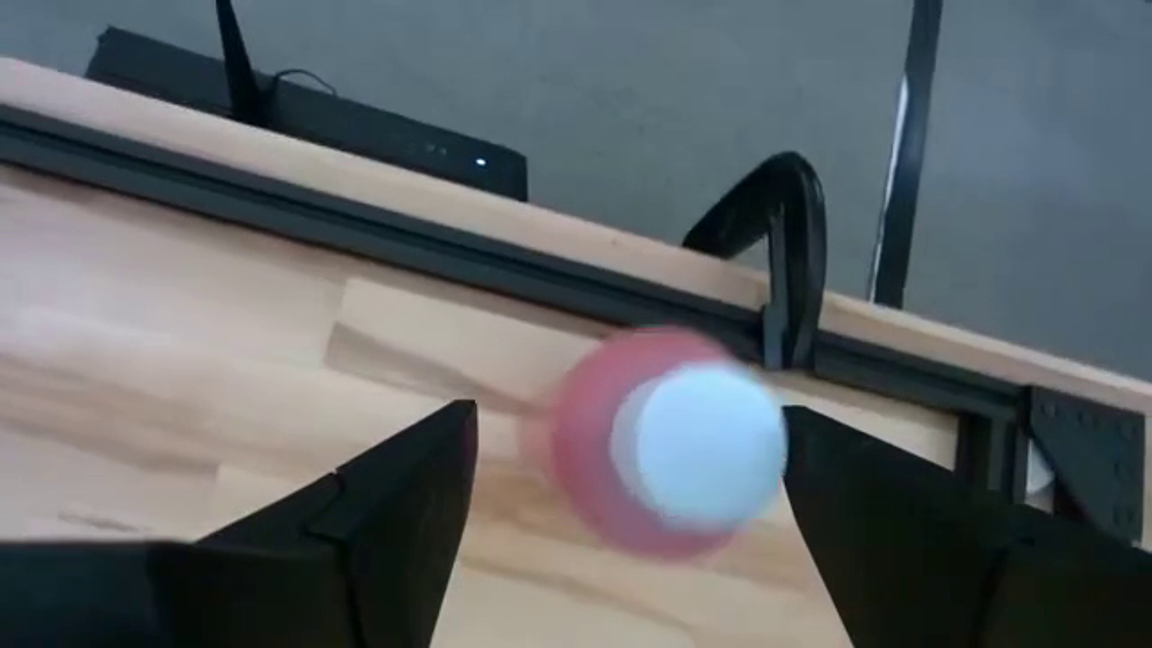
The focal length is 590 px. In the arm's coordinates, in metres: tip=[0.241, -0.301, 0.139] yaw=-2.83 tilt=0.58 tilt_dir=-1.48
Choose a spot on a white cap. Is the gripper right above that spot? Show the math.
White cap: pixel (711, 441)
Spot straight below the gripper: (632, 424)
Offset right in the image ≈ 0.014 m
Offset up in the image ≈ -0.002 m
Image right, in the arm's axes = (cos(yaw), sin(yaw)) = (cos(-2.83), sin(-2.83)) = (-0.952, -0.307)
Image up, in the arm's axes = (-sin(yaw), cos(yaw)) = (0.307, -0.952)
Move = offset right × image right + offset up × image up = 0.014 × (-0.952, -0.307) + (-0.002) × (0.307, -0.952) = (-0.014, -0.002) m
Goal = tip + move = (0.241, -0.301) + (-0.014, -0.002) = (0.227, -0.303) m
Length of the move = √((-0.014)² + (-0.002)²) = 0.014 m
Lined up (within 0.02 m)? 0.014 < 0.02, so yes
